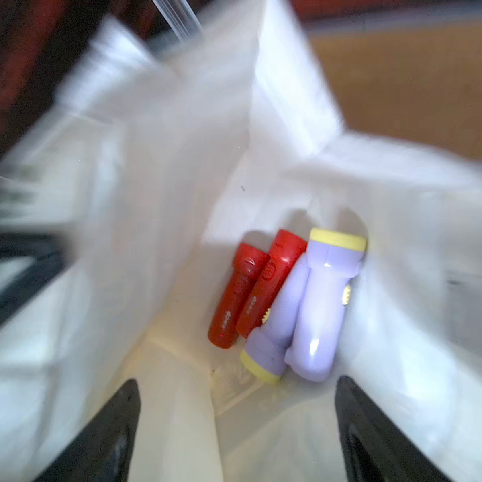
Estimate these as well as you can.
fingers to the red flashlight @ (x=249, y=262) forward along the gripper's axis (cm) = 20.6
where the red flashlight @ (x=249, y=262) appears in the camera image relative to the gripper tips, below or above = above
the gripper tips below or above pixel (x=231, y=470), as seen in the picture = above
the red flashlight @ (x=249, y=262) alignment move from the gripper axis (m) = 0.019 to the right, then 0.072 down
